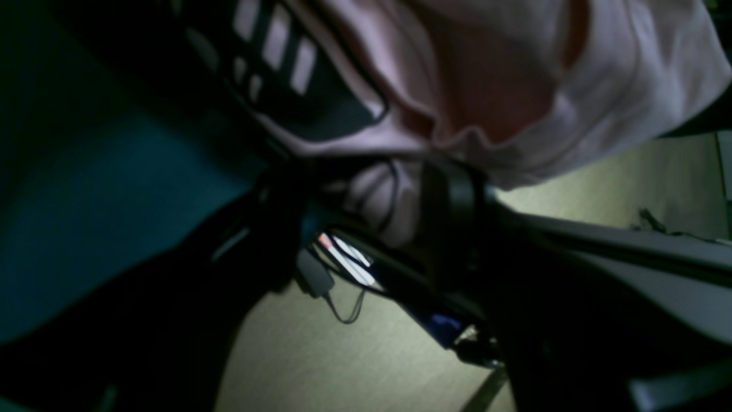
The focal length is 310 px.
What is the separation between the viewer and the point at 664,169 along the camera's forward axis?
1.374 metres
